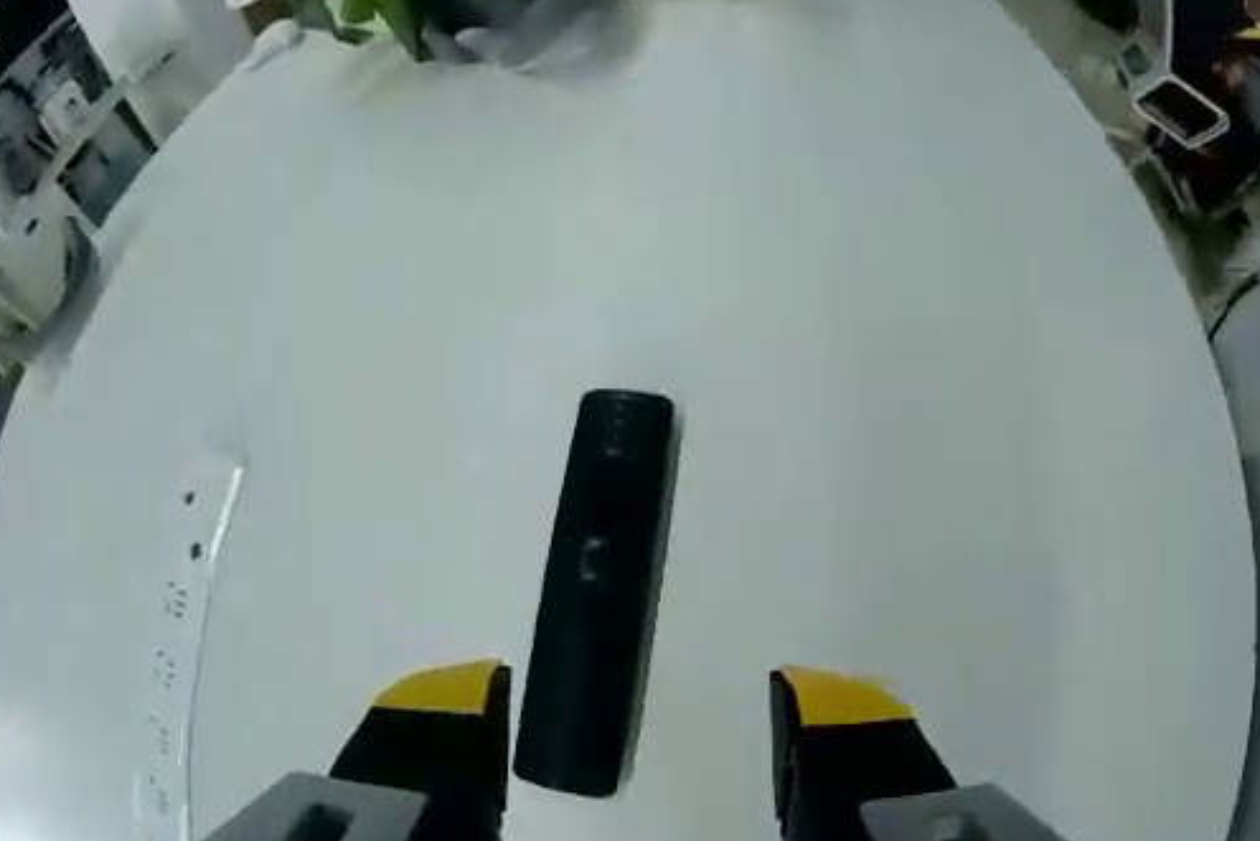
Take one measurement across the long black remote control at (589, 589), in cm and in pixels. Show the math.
Actual size ≈ 3.8 cm
Edges: (545, 582), (650, 600)
Size in the image = √((650 − 545)² + (600 − 582)²) = 107 px
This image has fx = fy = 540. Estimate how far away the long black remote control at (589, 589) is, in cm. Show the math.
Distance = focal length × actual size / size in the image = 540 × 3.8 / 107 = 19.2 cm
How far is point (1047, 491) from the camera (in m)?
0.19
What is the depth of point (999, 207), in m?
0.26
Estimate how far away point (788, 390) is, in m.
0.22
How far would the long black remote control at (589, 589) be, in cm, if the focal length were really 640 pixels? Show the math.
Distance = focal length × actual size / size in the image = 640 × 3.8 / 107 = 22.7 cm
